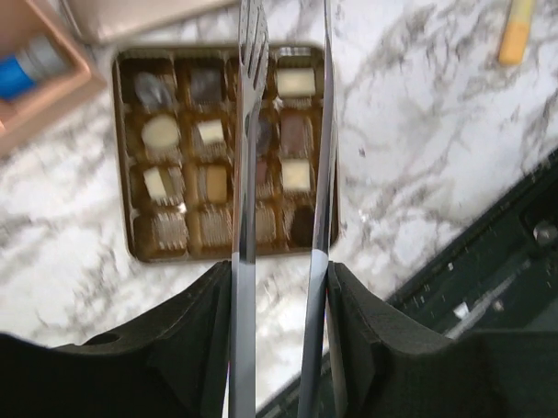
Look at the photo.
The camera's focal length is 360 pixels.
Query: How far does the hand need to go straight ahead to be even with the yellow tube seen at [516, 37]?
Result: Approximately 30.8 centimeters
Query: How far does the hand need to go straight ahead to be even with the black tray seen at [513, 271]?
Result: Approximately 14.2 centimeters
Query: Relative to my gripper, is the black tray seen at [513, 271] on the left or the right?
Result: Right
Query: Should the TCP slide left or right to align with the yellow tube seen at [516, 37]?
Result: Right
